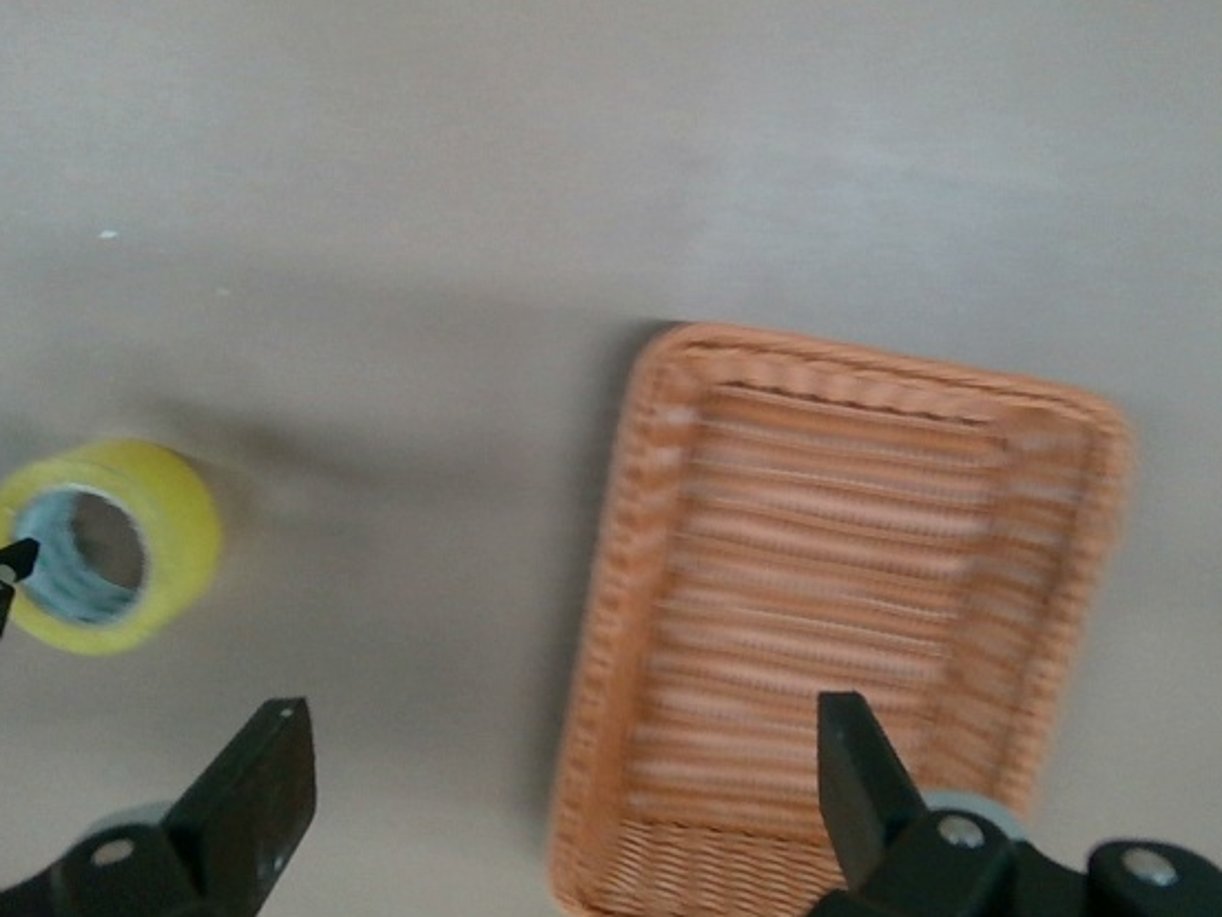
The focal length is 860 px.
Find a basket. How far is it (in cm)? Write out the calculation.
Pixel: (837, 594)
Edges: (586, 611), (1059, 696)
Size in the image = √((1059 - 586)² + (696 - 611)²) = 481 px
Physical size ≈ 24.6 cm
Depth = focal length · physical size / size in the image = 860 · 24.6 / 481 = 44.0 cm
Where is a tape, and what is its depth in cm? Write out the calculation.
Pixel: (180, 508)
Edges: (68, 450), (146, 638)
Size in the image = √((146 - 68)² + (638 - 450)²) = 204 px
Physical size ≈ 11.0 cm
Depth = focal length · physical size / size in the image = 860 · 11.0 / 204 = 46.4 cm
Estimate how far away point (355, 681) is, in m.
0.505
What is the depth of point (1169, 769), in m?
0.503
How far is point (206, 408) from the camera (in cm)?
48.1
